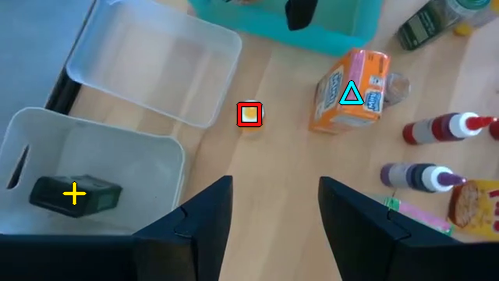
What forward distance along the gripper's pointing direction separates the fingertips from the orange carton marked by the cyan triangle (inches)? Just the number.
6.1
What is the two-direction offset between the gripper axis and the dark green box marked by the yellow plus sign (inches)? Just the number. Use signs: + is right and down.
-7.9, +3.5
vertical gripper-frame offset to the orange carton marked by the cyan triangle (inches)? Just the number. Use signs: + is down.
-0.7
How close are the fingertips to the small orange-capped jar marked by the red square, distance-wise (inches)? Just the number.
6.5
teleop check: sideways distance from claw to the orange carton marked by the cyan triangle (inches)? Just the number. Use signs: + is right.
+3.4
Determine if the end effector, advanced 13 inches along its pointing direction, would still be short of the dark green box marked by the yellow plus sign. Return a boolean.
false
